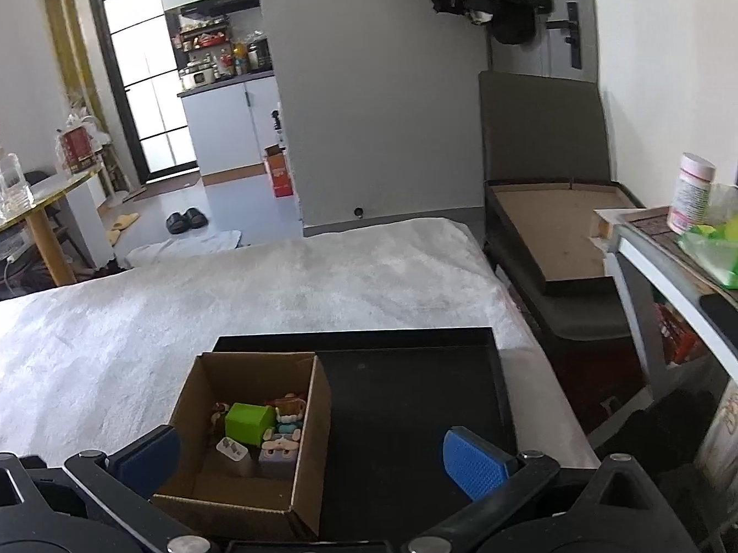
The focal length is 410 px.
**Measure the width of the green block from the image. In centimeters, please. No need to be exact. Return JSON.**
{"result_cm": 5}

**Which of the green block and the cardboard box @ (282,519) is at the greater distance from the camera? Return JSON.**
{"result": "green block"}

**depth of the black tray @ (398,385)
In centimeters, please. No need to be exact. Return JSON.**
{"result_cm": 51}

